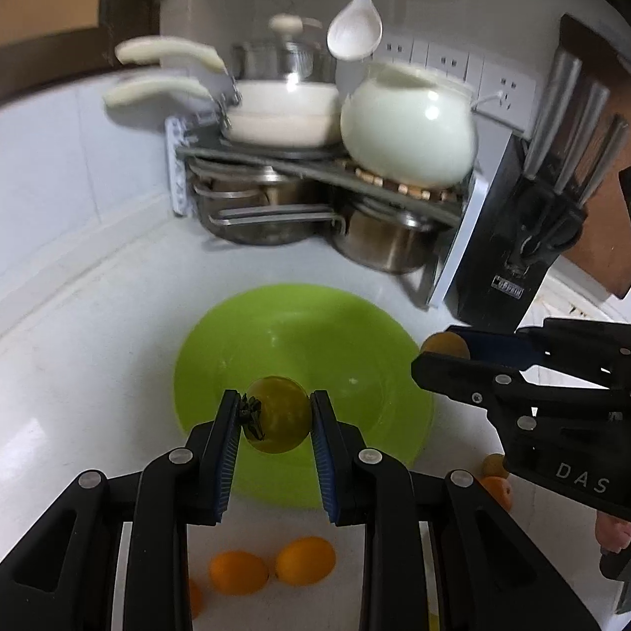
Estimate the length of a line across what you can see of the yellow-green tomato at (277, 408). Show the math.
True size ~ 2.9 cm
Edge pixels: (277, 375), (277, 454)
Size in pixels = 454 - 375 = 79 px
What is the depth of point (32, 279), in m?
0.282
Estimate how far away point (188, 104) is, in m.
0.369
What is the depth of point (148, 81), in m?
0.251
